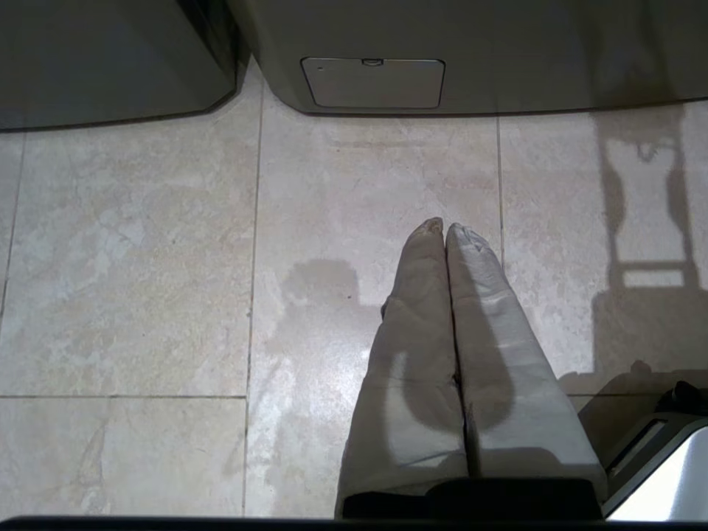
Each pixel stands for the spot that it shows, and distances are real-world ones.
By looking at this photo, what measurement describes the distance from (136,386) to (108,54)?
15.88 inches

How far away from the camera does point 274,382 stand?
64.6cm

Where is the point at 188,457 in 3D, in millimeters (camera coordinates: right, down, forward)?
(-212, 247, 644)

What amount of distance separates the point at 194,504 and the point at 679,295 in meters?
0.686

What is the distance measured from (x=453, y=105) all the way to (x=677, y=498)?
49.9cm

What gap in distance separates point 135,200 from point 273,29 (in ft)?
1.076

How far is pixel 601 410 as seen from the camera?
0.595 meters

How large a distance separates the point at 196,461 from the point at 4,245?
0.397 meters

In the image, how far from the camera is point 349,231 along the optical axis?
0.666m

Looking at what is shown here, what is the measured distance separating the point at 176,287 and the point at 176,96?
9.76 inches

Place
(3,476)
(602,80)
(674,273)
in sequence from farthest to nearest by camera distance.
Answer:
1. (3,476)
2. (674,273)
3. (602,80)

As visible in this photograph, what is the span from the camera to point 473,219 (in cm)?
65.3

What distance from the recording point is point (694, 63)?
1.778 ft

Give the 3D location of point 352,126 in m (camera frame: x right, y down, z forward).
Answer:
(-0.001, -0.196, 0.690)

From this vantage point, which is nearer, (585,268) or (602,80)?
(602,80)

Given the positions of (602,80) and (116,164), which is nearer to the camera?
(602,80)

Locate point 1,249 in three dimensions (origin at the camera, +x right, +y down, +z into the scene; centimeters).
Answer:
(-48.0, -2.1, 71.0)

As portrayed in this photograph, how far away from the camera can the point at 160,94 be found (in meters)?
0.640

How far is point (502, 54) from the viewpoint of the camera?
52.0 cm

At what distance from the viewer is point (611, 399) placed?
0.596m

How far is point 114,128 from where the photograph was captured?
717 millimetres

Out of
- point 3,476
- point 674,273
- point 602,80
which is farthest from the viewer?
point 3,476

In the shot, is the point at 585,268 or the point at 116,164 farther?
the point at 116,164
